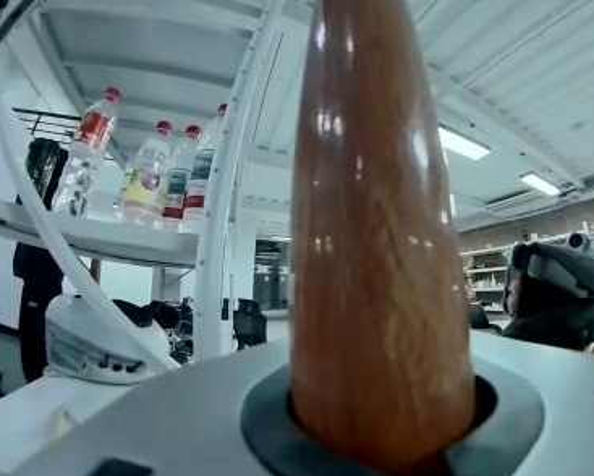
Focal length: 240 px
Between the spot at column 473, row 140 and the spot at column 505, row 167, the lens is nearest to the spot at column 473, row 140.
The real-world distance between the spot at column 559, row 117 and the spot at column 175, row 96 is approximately 318 cm.
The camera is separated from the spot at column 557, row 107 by 123 cm.
